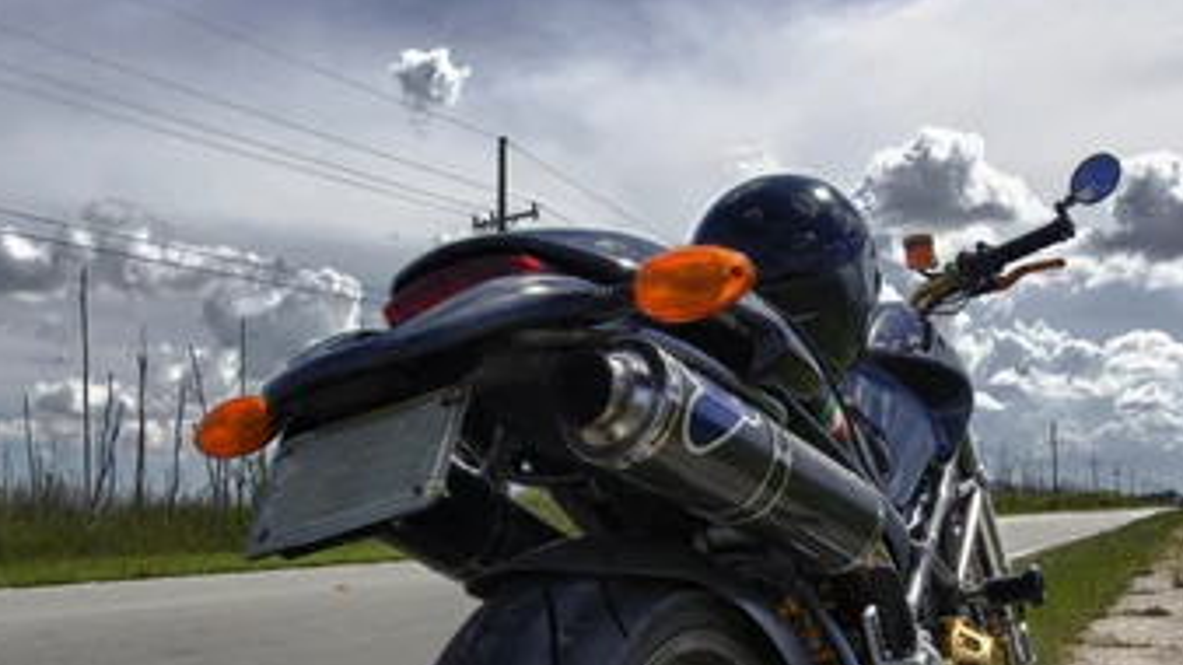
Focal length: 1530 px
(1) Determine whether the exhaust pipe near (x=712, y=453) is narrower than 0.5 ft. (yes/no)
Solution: Yes.
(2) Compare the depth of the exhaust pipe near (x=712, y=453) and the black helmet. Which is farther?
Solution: The black helmet.
